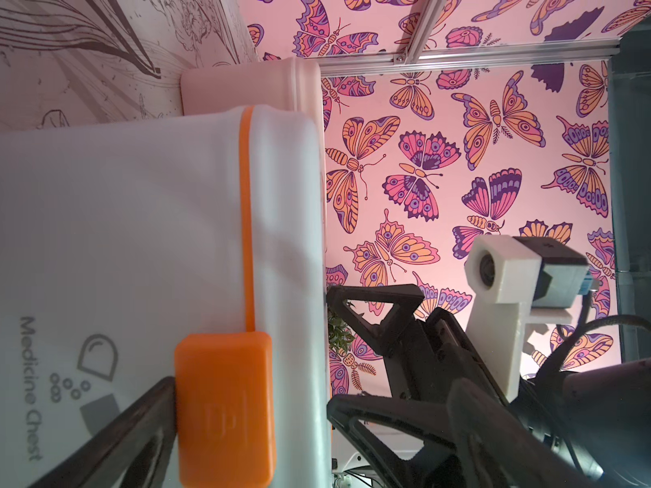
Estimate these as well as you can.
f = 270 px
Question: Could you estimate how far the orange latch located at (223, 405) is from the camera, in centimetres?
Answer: 8.2 centimetres

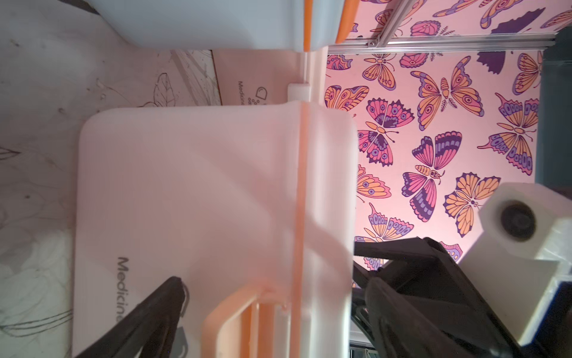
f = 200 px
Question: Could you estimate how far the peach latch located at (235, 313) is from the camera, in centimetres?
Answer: 7.4 centimetres

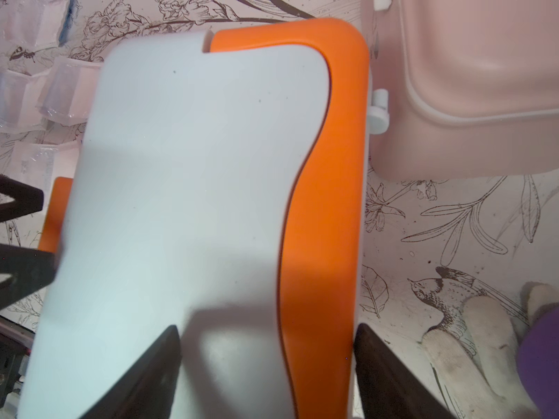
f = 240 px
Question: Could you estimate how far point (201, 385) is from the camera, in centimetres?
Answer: 9.4 centimetres

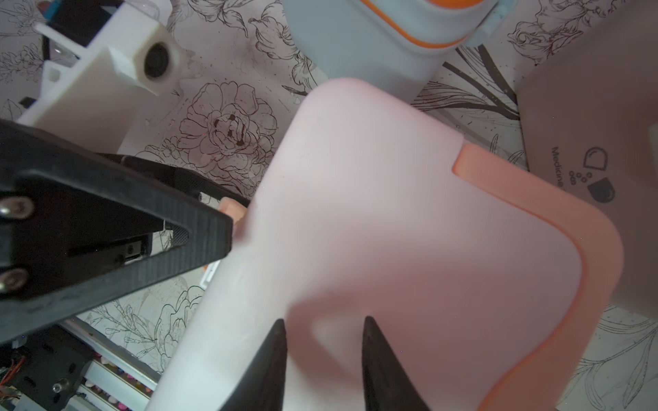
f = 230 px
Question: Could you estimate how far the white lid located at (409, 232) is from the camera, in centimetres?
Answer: 9.7 centimetres

